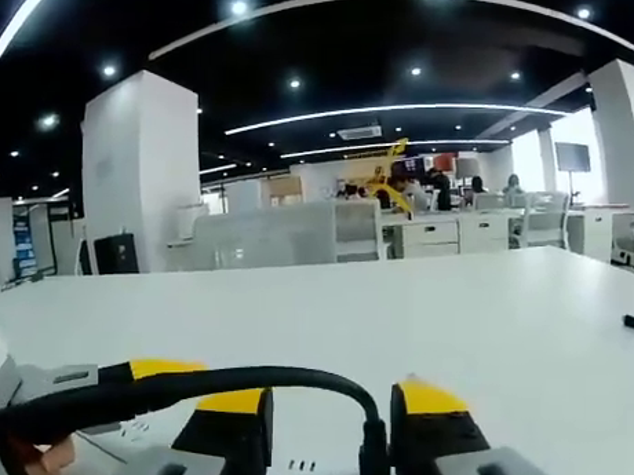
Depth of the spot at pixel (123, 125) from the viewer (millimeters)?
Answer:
roughly 2268 mm
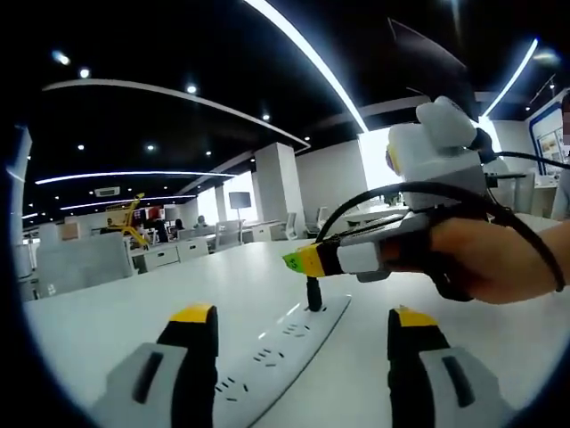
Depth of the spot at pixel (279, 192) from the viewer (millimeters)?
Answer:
roughly 4254 mm
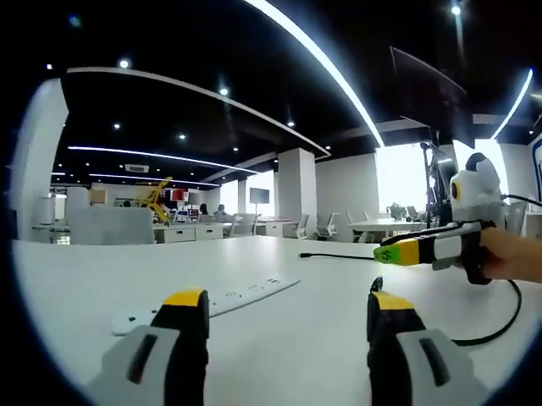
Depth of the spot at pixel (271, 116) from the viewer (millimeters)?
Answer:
roughly 3325 mm
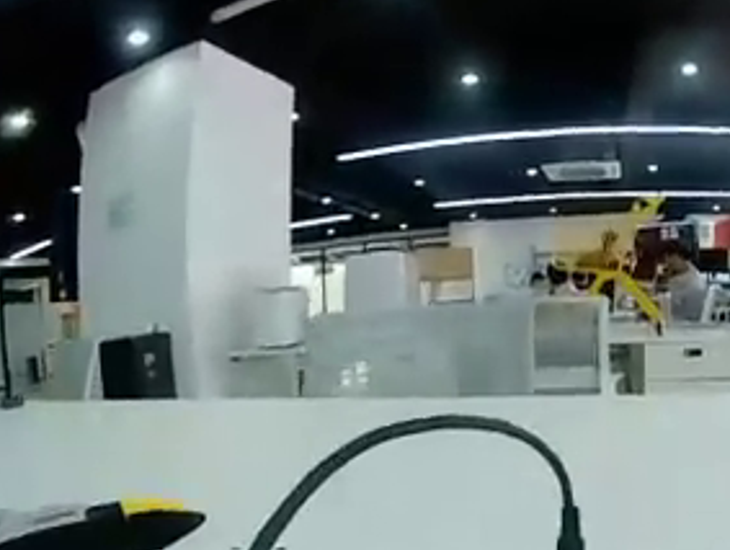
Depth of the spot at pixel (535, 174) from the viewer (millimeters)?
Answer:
roughly 5259 mm
